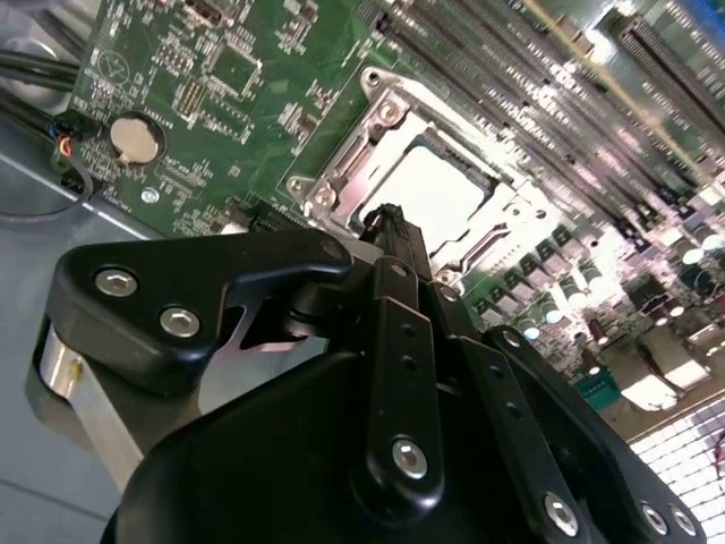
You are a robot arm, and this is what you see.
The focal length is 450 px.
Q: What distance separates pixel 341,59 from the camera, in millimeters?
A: About 171 mm.
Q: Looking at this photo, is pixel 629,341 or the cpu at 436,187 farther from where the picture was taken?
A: Pixel 629,341.
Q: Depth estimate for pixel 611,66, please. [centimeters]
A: About 16.5 cm.
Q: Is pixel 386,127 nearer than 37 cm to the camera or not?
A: Yes.
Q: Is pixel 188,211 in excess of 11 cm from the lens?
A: Yes.
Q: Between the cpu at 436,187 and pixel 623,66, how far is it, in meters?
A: About 0.081 m.
